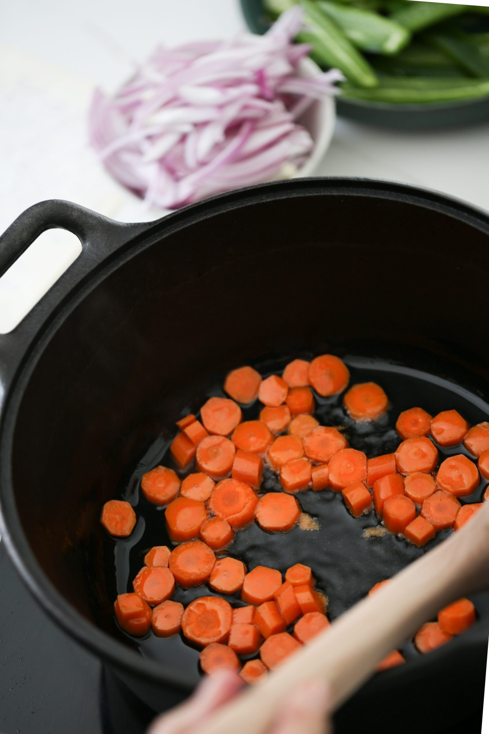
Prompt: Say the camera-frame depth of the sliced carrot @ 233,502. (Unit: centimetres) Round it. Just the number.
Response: 48

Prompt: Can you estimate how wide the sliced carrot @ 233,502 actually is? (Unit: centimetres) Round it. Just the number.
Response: 2

